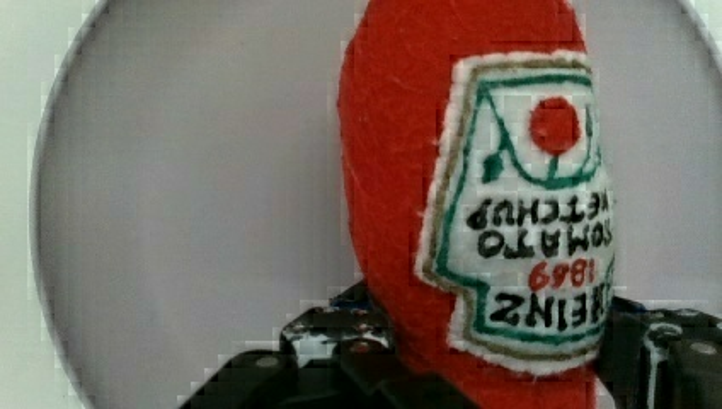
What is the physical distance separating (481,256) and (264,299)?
101 millimetres

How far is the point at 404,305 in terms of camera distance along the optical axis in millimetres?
121

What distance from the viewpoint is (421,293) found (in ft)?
0.39

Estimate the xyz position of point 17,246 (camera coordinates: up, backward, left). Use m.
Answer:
(-0.016, -0.180, 0.120)

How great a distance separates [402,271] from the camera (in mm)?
119

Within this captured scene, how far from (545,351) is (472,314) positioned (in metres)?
0.02

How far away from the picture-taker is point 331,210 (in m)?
0.18

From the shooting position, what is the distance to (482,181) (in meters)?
0.11

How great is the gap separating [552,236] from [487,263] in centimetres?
1.5

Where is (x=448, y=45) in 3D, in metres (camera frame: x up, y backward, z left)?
(0.031, -0.107, -0.016)

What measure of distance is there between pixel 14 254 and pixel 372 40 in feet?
0.49

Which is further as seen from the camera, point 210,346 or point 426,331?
point 210,346

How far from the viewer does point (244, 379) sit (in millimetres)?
97

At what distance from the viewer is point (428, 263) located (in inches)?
4.54

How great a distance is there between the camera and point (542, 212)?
0.11 metres

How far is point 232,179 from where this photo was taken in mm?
182

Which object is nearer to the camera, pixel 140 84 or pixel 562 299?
pixel 562 299

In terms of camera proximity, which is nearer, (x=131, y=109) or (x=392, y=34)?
(x=392, y=34)

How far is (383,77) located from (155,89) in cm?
9.5

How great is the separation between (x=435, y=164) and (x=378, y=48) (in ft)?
0.09

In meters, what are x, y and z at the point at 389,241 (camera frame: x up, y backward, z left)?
(-0.010, -0.118, -0.005)
